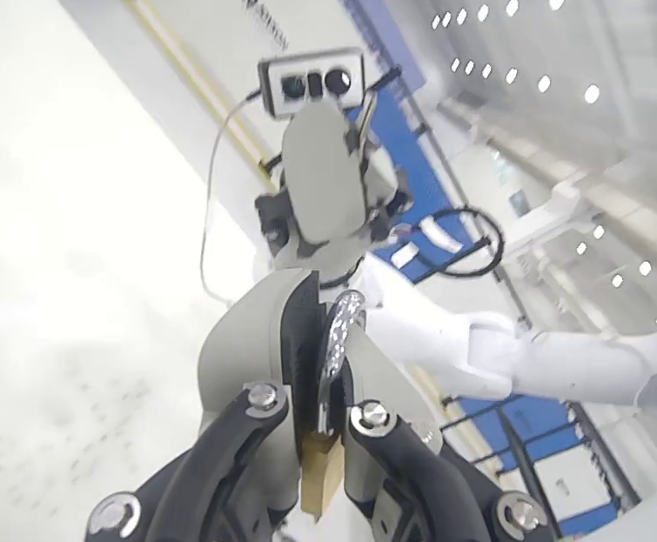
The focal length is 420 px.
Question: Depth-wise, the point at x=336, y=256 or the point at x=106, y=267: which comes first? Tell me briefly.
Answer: Closer: the point at x=336, y=256

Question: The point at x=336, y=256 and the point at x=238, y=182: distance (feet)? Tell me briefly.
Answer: Straight line: 8.7 ft.

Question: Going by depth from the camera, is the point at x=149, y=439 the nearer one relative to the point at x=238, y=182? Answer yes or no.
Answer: yes

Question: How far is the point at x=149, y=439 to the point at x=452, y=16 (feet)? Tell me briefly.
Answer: Close to 25.5 ft.

